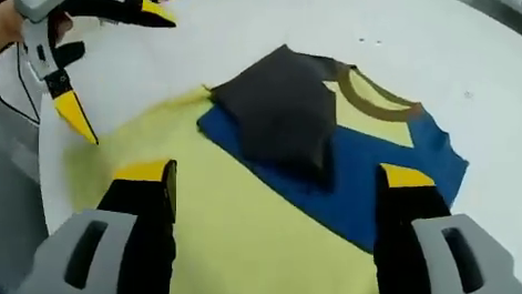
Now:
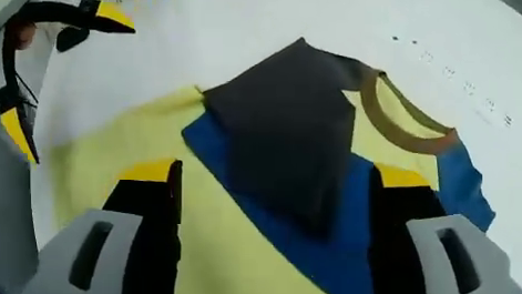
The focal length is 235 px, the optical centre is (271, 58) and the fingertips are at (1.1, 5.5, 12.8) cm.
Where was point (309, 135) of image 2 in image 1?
[301, 115]
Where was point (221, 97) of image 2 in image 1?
[225, 92]
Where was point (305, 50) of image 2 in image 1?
[288, 54]
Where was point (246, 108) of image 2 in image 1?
[248, 99]
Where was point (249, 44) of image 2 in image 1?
[238, 51]
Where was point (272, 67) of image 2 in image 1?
[263, 67]
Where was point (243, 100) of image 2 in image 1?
[244, 94]
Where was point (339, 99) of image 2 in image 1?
[321, 88]
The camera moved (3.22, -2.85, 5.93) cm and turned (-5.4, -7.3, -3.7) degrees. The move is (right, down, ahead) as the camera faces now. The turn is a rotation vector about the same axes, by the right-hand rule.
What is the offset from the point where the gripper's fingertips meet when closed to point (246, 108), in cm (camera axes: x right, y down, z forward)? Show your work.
In image 1: (248, 99)
Lens distortion: small
Without the rotation = (248, 99) rotated by (5.4, 7.3, 3.7) degrees = (276, 76)
Disparity in y = 76 − 108 = -32 px
Pixels from centre = 76 − 58 = 18 px
Depth = (focal length × move down − pixels from centre × move ahead) / disparity = (235 × (-2.85) − 18 × 5.93) / (-32) = (-669.75 − 106.74) / (-32) = -776.49 / (-32) = 24.3 cm
Right of the camera = (x − centre x) × depth / focal length = (246 − 271) × 24.3 / 235 = -2.6 cm
Down from the camera = (y − centre y) × depth / focal length = (108 − 58) × 24.3 / 235 = 5.2 cm
Offset = (right, down, depth) − fingertips = (-2.6, 5.2, 24.3) − (1.1, 5.5, 12.8) = (-3.7, -0.3, 11.5) cm
Between the fingers? no
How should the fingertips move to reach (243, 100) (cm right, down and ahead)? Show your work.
In image 1: (244, 94)
Lens distortion: small
Without the rotation = (244, 94) rotated by (5.4, 7.3, 3.7) degrees = (273, 71)
Disparity in x = 273 − 243 = 30 px
Pixels from centre = 273 − 271 = 2 px
Depth = (focal length × move right − pixels from centre × move ahead) / disparity = (235 × 3.22 − 2 × 5.93) / 30 = (756.7 − 11.86) / 30 = 744.84 / 30 = 24.8 cm
Right of the camera = (x − centre x) × depth / focal length = (243 − 271) × 24.8 / 235 = -3.0 cm
Down from the camera = (y − centre y) × depth / focal length = (100 − 58) × 24.8 / 235 = 4.4 cm
Offset = (right, down, depth) − fingertips = (-3.0, 4.4, 24.8) − (1.1, 5.5, 12.8) = (-4.1, -1.1, 12.0) cm
Between the fingers? no
